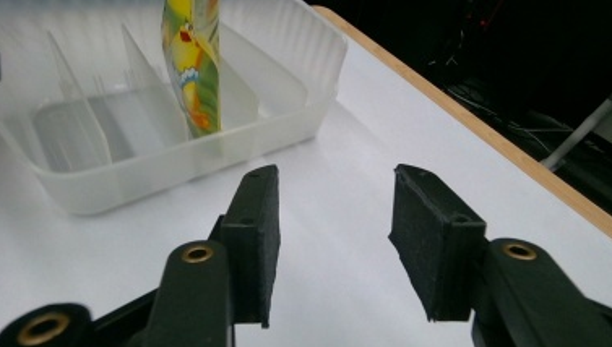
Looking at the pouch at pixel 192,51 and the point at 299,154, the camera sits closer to the pouch at pixel 192,51.
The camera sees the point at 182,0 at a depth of 8 inches.
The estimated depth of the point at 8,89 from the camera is 10 inches.
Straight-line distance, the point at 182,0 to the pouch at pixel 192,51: 1 inch.
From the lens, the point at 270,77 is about 12 inches away.
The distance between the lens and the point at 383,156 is 13 inches.
